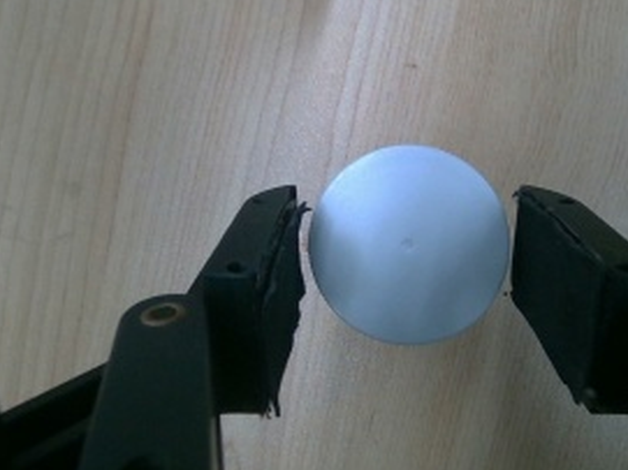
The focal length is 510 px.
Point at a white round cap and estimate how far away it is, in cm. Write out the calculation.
Pixel: (411, 221)
Opposite edges: (311, 245), (508, 245)
Size in the image = 508 − 311 = 197 px
True size ≈ 3.3 cm
Distance = focal length × true size ÷ size in the image = 510 × 3.3 ÷ 197 = 8.5 cm
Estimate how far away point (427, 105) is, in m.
0.154
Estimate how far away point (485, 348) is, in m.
0.151
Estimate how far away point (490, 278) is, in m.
0.082
